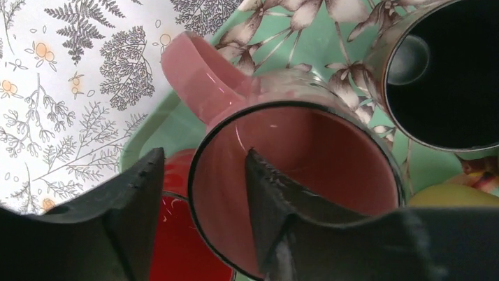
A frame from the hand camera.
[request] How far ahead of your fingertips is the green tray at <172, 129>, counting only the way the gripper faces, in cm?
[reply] About 7.6 cm along the axis.
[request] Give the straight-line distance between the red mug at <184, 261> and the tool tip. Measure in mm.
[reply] It measures 109 mm.
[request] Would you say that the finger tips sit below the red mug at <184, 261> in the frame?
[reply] No.
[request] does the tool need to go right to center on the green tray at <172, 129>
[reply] No
